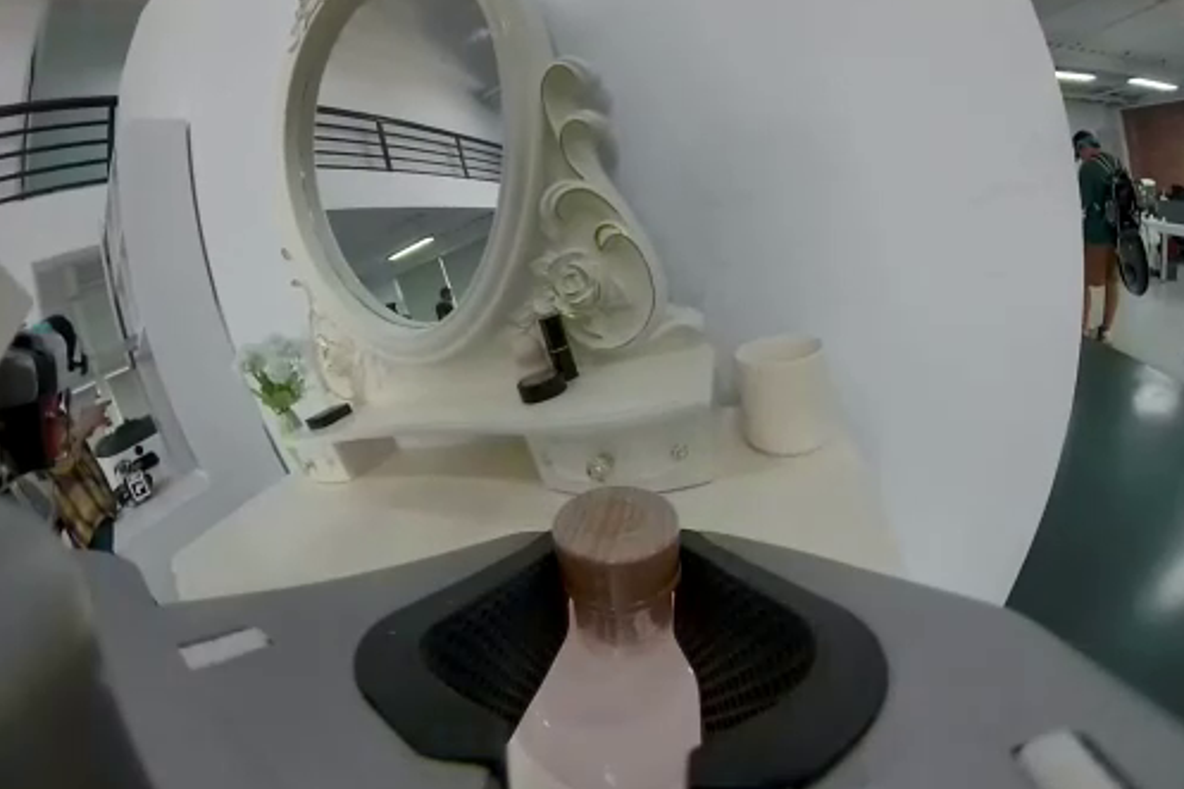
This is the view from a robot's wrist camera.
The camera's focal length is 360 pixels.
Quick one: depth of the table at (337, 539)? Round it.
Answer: about 0.34 m
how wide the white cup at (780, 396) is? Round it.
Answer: about 0.08 m
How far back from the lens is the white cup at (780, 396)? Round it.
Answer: about 0.30 m
